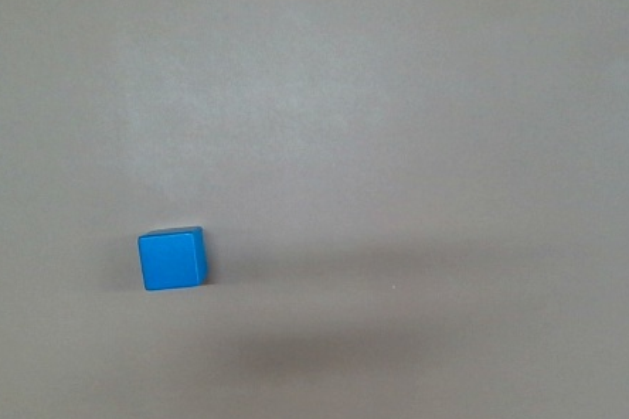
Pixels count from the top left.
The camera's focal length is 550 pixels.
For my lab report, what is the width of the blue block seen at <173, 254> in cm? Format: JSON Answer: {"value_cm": 5.7}
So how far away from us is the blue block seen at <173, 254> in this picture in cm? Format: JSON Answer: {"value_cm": 48.3}
